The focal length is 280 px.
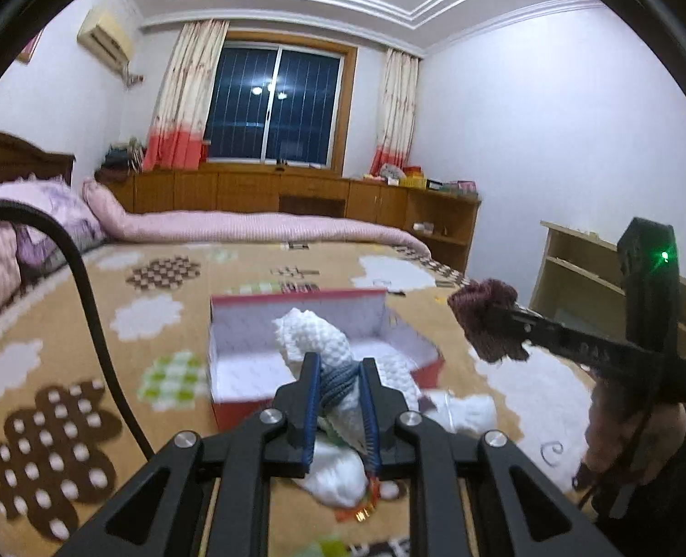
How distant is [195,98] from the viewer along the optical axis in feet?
6.186

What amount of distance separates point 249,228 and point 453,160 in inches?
76.59

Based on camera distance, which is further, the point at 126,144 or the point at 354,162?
the point at 354,162

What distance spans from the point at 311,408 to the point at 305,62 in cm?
336.0

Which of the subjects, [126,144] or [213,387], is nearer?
[213,387]

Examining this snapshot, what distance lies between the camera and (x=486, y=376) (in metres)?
0.378

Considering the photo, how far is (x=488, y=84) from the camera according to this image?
5.378 feet

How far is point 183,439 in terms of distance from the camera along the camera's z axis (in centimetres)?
5.8

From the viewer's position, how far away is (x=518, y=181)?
1.574m

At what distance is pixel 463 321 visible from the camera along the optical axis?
0.640 ft

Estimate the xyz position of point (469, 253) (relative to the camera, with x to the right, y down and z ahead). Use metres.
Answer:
(1.012, -0.206, 2.072)

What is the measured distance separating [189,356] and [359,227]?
1.010 metres

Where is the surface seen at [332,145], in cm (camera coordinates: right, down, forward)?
(-10.2, -140.6, 271.7)

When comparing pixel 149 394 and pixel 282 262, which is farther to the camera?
pixel 282 262

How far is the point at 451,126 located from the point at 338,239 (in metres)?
1.874

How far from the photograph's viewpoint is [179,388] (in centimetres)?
28.5

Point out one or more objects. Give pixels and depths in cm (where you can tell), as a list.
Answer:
- white knitted roll [318,340]: 12.7 cm
- red box [239,409]: 23.4 cm
- black cable [92,326]

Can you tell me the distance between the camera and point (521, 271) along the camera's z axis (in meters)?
1.598
